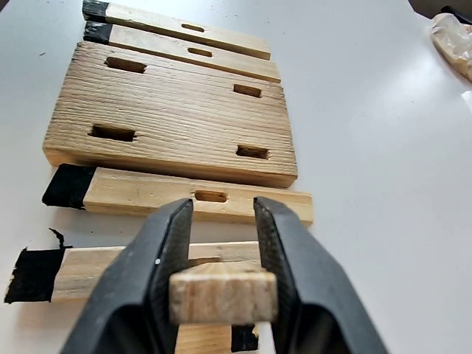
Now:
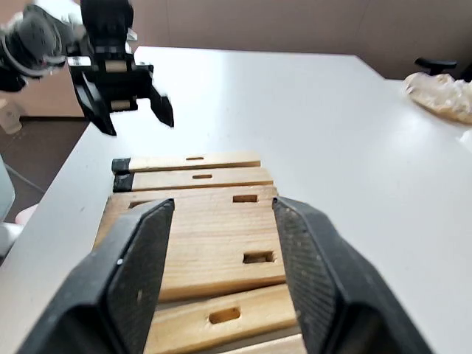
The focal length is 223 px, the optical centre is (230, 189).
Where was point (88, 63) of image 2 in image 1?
out of view
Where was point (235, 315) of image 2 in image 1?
[221, 200]
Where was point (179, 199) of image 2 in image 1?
[170, 70]
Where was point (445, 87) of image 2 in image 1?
[469, 37]
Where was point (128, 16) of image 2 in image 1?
out of view
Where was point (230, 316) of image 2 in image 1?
[216, 199]
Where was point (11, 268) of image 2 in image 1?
out of view
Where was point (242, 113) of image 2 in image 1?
out of view
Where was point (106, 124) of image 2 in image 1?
out of view
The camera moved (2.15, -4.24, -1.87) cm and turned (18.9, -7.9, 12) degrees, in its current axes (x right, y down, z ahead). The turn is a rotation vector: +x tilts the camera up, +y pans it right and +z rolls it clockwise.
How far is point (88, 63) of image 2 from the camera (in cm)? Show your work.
Same point in image 1: out of view, so can't triangulate
Depth ≈ 22.7 cm
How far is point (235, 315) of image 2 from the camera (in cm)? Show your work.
Same point in image 1: (221, 200)
Lens distortion: small
With the camera's turn undone = (221, 200) rotated by (-18.9, 7.9, -12) degrees = (263, 276)
Parallax in y = 276 − 315 = -39 px
Pixels from centre = 276 − 189 = 87 px
Depth = (focal length × move down − pixels from centre × move ahead) ÷ parallax = (223 × (-4.24) − 87 × (-1.87)) ÷ (-39) = (-945.52 − (-162.69)) ÷ (-39) = -782.83 ÷ (-39) = 20.1 cm
